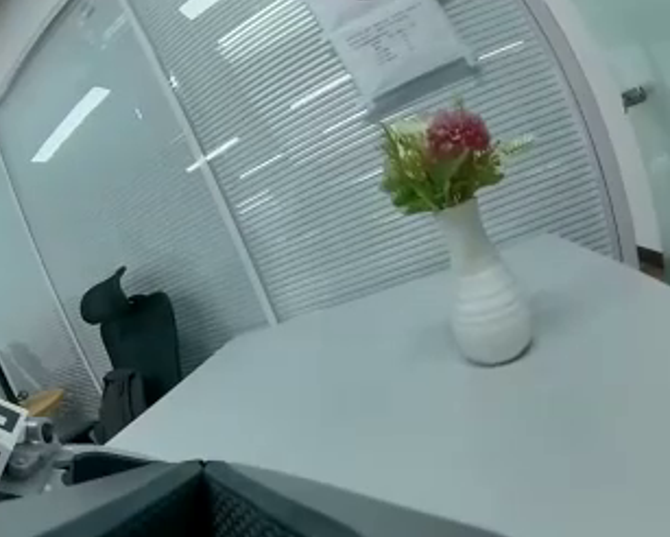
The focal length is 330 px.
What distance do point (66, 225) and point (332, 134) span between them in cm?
127.3

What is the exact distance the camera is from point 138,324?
1.070 metres

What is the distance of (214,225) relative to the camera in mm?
1100

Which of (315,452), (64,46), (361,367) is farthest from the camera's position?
(64,46)

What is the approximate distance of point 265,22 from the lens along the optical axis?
946mm

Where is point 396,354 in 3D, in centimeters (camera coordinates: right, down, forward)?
(10.8, 14.4, 57.6)

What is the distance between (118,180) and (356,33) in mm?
1011

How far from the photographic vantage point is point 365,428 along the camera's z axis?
398 millimetres

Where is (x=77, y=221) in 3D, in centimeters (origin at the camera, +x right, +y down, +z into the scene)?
(-114.5, -25.3, 119.9)

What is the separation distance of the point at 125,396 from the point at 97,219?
79.0cm

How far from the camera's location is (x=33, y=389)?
1.531 m

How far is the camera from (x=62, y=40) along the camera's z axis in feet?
3.386

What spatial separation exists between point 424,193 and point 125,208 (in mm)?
1206

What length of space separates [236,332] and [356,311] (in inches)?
19.86

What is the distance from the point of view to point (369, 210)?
1019 millimetres

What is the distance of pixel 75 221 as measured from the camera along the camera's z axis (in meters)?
1.202

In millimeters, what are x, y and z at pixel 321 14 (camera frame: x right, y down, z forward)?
(12, -767, 914)

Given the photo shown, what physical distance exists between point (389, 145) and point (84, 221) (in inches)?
56.10

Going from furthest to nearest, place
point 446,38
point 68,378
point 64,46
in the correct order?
1. point 68,378
2. point 64,46
3. point 446,38

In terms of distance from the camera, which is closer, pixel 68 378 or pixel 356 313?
pixel 356 313

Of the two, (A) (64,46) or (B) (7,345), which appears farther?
(B) (7,345)

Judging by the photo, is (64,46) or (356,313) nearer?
(356,313)

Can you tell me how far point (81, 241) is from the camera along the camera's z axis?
3.988 feet
